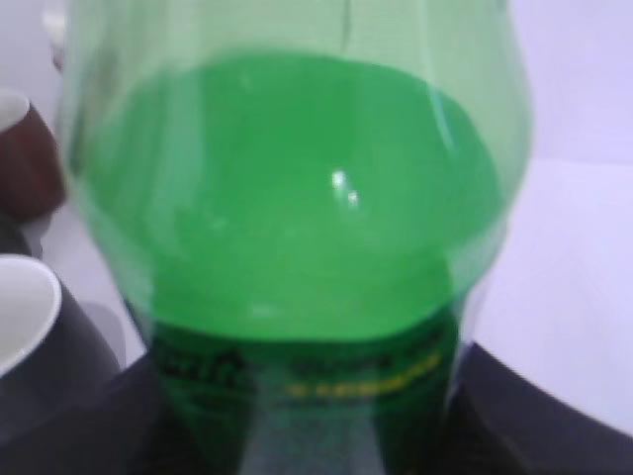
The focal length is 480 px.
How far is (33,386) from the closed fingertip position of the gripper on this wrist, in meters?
0.15

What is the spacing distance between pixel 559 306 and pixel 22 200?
38.8cm

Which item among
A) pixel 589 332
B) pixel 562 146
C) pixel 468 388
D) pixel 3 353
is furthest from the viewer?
pixel 562 146

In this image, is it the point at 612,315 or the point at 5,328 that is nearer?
the point at 5,328

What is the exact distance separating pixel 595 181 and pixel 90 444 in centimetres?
43.4

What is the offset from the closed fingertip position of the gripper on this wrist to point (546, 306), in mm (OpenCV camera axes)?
(148, 31, 194)

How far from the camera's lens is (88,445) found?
0.199 ft

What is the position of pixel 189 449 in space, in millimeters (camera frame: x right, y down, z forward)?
(-19, 35, 74)

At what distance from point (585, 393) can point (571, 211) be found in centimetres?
15.6

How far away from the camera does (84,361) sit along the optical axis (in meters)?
0.24

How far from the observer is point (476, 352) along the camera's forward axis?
0.277 ft

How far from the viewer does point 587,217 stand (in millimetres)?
375

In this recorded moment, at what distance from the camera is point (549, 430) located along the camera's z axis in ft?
0.20

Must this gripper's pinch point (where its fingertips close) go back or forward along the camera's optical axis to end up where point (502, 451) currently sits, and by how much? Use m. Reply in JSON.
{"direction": "back", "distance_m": 0.064}

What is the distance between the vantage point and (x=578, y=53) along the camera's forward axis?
36.7cm

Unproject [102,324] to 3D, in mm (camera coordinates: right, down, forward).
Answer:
(-137, 66, 309)

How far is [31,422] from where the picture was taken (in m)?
0.21

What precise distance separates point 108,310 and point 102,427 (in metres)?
0.28

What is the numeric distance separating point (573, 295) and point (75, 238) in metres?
0.35

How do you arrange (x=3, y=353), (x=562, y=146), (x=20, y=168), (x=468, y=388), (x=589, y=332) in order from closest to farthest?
(x=468, y=388) < (x=3, y=353) < (x=589, y=332) < (x=20, y=168) < (x=562, y=146)

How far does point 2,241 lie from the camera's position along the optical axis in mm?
341

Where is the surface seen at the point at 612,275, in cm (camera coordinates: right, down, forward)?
(20.0, 3.8, 33.3)

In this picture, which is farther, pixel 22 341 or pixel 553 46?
pixel 553 46

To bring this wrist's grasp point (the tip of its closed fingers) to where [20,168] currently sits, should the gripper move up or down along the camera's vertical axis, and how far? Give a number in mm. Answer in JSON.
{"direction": "up", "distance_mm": 62}

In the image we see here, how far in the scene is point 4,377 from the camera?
7.55 inches

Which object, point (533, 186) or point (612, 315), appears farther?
point (533, 186)
